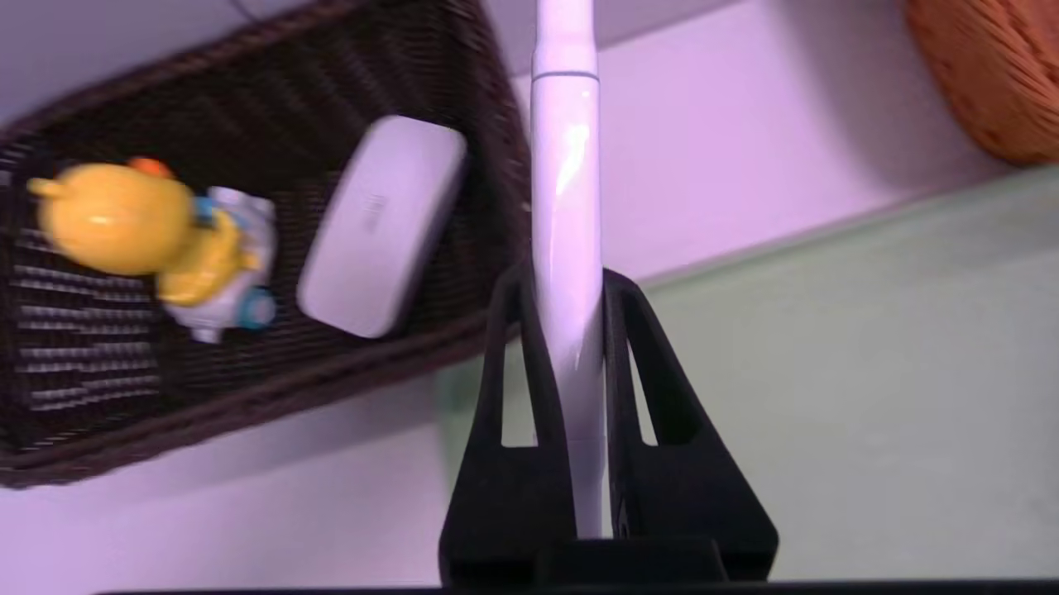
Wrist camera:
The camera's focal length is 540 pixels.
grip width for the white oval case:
7 centimeters.
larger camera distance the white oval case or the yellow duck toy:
The white oval case.
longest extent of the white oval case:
13 centimeters.
